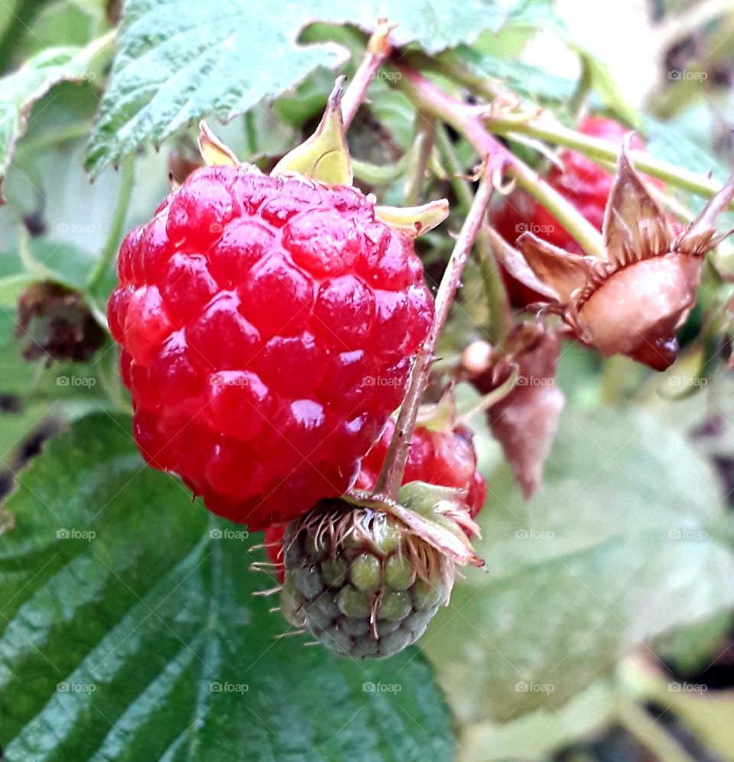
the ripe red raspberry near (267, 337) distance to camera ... 7.8 cm
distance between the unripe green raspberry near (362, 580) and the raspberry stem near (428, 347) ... 1.5 cm
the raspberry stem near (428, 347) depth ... 8.1 cm
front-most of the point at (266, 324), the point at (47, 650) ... the point at (266, 324)
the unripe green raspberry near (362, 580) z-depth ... 7.9 cm
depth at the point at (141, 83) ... 9.7 cm
